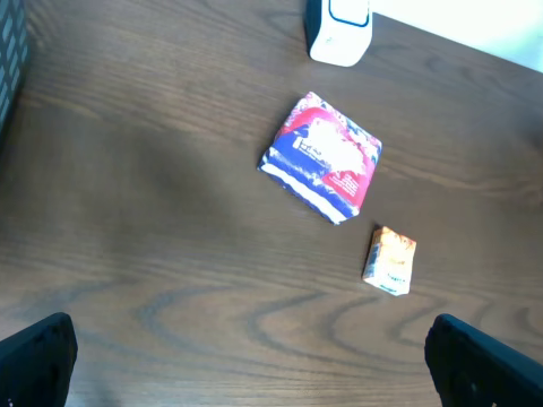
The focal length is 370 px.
<question>Estimate the distance that separates the spot at (325, 351) and the spot at (156, 379). (Unit: millimetres)</question>
<answer>Close to 192 mm.</answer>
<question>Depth to the spot at (265, 34), please. (Unit: millimetres)</question>
<answer>563 mm.</answer>
<question>Tell me which of the spot at (23, 391) and the spot at (181, 335) sits nearer to the lens.</question>
<answer>Looks like the spot at (23, 391).</answer>
<question>Work out which of the spot at (156, 379) and the spot at (325, 351) is closer to the camera.</question>
<answer>The spot at (156, 379), it seems.</answer>
<question>Camera-to-spot at (74, 234) range? (Unit: millimetres)</question>
<answer>Around 360 mm.</answer>
<question>Compute the depth of the spot at (487, 118) in camera coordinates. (Unit: millimetres)</question>
<answer>Roughly 728 mm from the viewpoint.</answer>
